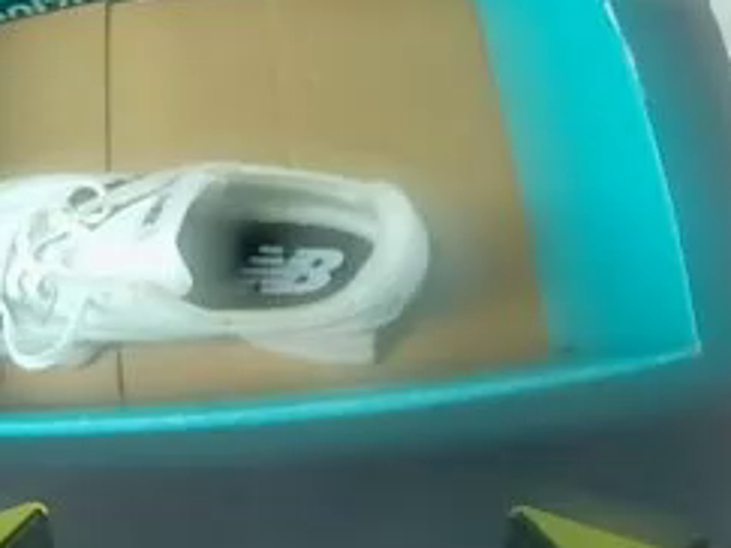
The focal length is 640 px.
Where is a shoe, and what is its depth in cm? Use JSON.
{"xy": [43, 272], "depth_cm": 27.8}
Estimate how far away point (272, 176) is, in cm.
27.6
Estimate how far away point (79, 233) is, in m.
0.277
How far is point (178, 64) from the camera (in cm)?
39.2
